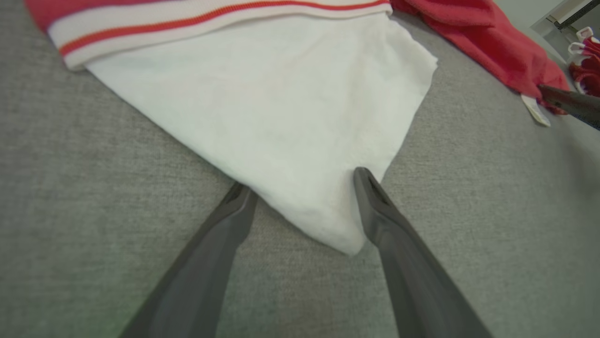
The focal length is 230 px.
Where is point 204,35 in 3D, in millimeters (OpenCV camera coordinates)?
(-42, -53, 96)

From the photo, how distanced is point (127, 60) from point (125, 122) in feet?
0.084

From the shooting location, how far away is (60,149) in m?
0.065

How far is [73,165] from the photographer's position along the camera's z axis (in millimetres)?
65

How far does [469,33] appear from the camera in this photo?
0.172m

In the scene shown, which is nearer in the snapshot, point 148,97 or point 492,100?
point 148,97

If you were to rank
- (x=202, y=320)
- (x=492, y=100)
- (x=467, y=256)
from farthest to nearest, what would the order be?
(x=492, y=100) > (x=467, y=256) > (x=202, y=320)

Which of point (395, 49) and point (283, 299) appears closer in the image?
point (283, 299)

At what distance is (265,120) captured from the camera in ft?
0.300

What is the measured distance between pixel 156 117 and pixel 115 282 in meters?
0.052

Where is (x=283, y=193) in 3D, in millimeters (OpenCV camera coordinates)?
(-6, 12, 84)

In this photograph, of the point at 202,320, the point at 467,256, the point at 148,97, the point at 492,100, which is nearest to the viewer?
the point at 202,320

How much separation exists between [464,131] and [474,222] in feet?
0.182

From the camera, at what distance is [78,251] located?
2.35 inches

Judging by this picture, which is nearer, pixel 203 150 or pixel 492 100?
pixel 203 150

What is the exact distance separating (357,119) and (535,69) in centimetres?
19.3

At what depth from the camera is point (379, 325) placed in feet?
0.278

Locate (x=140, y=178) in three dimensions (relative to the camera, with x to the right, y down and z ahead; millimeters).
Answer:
(-51, 6, 70)

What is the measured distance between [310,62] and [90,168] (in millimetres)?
95

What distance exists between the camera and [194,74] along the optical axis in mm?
88

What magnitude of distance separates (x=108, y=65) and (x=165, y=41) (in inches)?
0.90

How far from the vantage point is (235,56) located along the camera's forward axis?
97mm

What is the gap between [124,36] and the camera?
82mm
